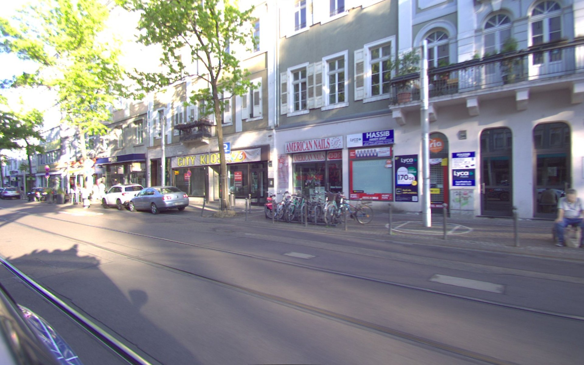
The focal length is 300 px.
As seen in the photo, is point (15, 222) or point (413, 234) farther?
point (15, 222)

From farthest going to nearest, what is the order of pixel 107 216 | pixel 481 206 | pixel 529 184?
pixel 107 216 > pixel 481 206 > pixel 529 184

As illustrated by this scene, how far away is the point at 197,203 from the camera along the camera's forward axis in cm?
2205

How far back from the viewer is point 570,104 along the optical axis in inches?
389

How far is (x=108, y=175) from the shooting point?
107ft

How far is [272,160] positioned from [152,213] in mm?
7151

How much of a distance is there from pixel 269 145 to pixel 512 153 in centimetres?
1138

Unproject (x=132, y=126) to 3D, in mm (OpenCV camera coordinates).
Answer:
(-14587, -5027, 28598)

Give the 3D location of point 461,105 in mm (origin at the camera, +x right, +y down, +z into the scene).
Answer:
(6758, -2852, 11768)

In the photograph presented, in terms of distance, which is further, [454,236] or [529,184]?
[529,184]

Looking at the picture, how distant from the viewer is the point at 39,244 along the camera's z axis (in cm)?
792

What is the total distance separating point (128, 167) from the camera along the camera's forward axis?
99.1ft

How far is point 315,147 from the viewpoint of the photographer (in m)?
15.8

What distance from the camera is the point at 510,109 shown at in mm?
10840

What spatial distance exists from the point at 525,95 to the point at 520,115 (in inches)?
39.1

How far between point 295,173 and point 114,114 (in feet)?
76.6

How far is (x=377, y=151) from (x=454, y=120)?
3.28 meters

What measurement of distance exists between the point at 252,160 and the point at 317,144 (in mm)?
4559

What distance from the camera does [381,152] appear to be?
13.7 meters

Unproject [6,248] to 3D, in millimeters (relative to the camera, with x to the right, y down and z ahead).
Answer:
(-6890, 1601, 7450)

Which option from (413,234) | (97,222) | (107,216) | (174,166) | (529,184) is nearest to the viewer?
(413,234)

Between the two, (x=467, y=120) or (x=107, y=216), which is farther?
(x=107, y=216)

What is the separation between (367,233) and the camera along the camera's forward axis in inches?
367
